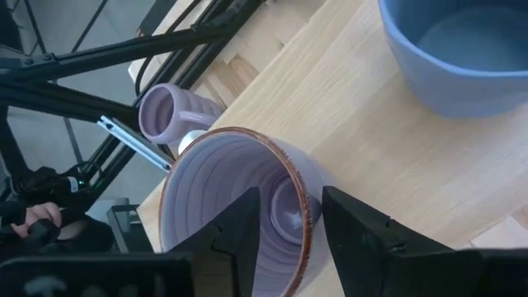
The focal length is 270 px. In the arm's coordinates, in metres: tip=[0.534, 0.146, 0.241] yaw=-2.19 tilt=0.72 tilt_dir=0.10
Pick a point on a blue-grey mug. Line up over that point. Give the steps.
Blue-grey mug: at (459, 38)
Where the gripper would land: (348, 195)
Offset right in the picture ≈ 0.076 m
Offset up in the picture ≈ 0.100 m
Picture right, in the arm's axes = (cos(yaw), sin(yaw)) = (cos(-2.19), sin(-2.19)) = (-0.580, -0.814)
Picture up, in the arm's axes = (-sin(yaw), cos(yaw)) = (0.814, -0.580)
Move = offset right · picture right + offset up · picture up = 0.076 · (-0.580, -0.814) + 0.100 · (0.814, -0.580) = (0.037, -0.120) m
Goal = tip + move = (0.534, 0.146) + (0.037, -0.120) = (0.571, 0.026) m
Distance to move = √(0.037² + (-0.120)²) = 0.126 m
Lined up before moving (within 0.02 m)? 0.126 ≥ 0.02, so no
